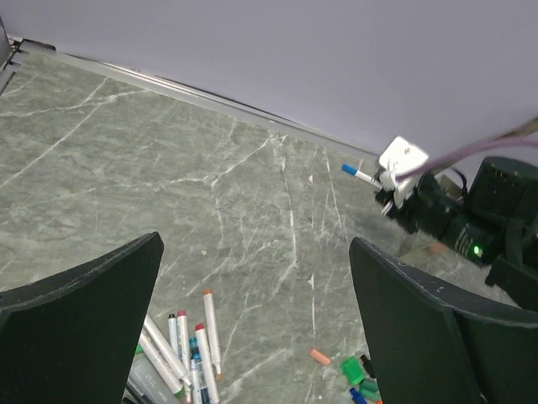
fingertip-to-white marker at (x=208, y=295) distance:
0.322 m
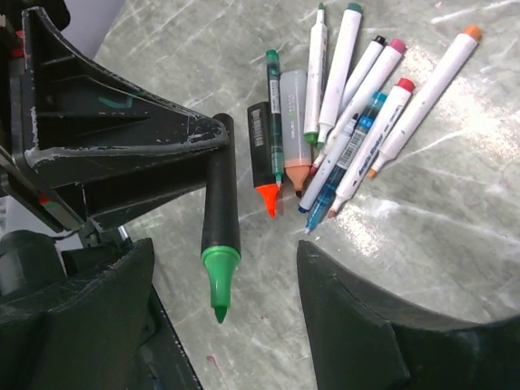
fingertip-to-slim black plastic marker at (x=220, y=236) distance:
0.007 m
